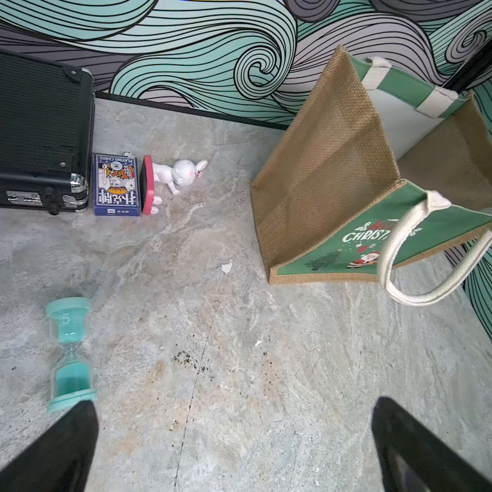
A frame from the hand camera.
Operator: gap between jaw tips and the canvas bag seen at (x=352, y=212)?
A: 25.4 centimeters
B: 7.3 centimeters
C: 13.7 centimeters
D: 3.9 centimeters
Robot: A
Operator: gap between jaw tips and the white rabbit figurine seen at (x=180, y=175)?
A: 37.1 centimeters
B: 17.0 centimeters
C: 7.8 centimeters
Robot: A
